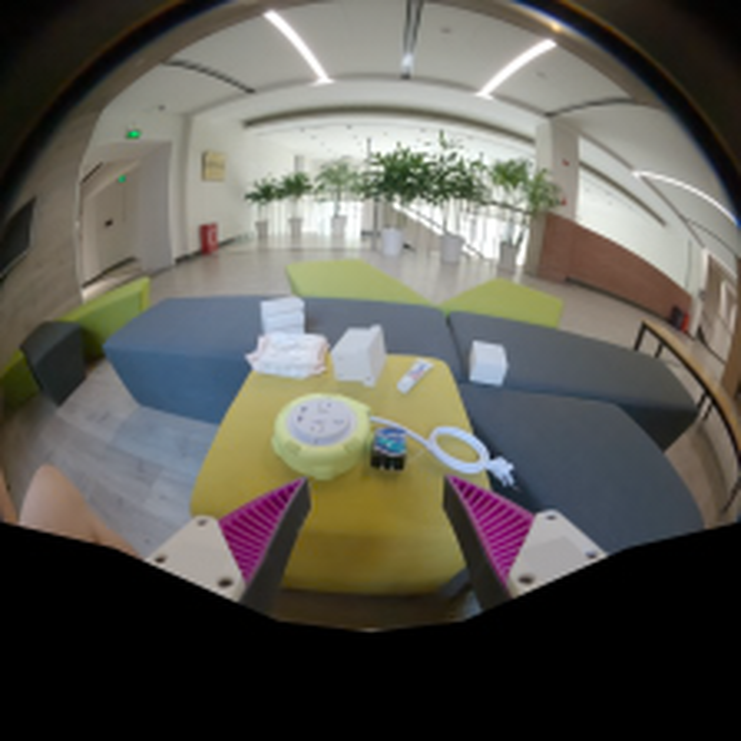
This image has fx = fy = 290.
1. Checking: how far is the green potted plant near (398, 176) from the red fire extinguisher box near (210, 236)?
Around 3.485 meters.
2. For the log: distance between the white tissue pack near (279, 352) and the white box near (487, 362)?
Around 0.465 meters.
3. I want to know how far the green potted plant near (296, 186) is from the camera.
Around 5.106 meters.
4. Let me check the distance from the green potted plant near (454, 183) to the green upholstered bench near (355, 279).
Around 3.120 meters.
